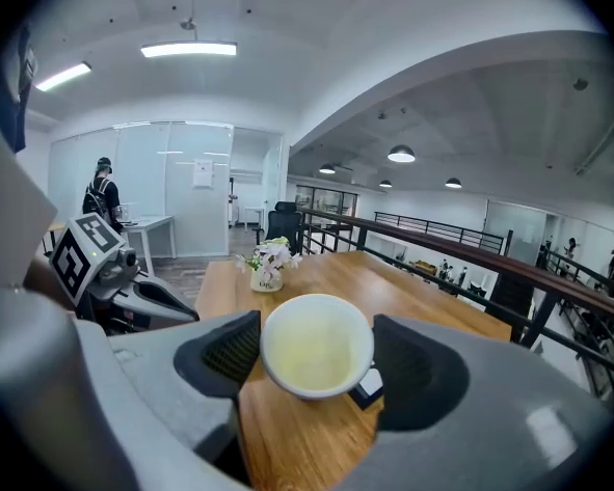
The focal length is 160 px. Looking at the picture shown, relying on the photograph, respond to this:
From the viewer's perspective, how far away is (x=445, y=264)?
4202 millimetres

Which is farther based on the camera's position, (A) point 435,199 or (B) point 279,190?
(A) point 435,199

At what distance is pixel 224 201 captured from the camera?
2619 millimetres

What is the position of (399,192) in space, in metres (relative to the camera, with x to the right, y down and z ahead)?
(3.906, -2.215, 5.823)

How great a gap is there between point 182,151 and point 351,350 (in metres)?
3.348

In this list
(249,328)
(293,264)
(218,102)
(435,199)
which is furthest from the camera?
(435,199)

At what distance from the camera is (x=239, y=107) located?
6.858ft

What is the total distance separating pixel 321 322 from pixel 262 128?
3.267 m

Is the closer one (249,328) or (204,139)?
(249,328)

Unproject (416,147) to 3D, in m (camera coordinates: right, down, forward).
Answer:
(3.389, -3.012, 3.752)

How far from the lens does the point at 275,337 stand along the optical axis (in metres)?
0.092

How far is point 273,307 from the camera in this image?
0.498m

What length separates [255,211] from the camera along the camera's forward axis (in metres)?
4.800

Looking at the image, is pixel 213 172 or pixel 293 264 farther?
pixel 213 172

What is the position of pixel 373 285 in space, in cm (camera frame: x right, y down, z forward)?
(30.2, 18.7, 67.5)

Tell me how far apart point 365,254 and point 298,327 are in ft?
3.544

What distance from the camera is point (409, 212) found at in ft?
17.927

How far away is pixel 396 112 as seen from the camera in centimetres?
246.2

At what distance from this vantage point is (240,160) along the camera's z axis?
3.680 m

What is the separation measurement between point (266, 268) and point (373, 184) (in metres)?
6.596

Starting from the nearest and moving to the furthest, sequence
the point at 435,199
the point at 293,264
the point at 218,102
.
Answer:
1. the point at 293,264
2. the point at 218,102
3. the point at 435,199

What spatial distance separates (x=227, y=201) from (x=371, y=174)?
5.466 meters

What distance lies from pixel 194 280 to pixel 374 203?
23.461ft
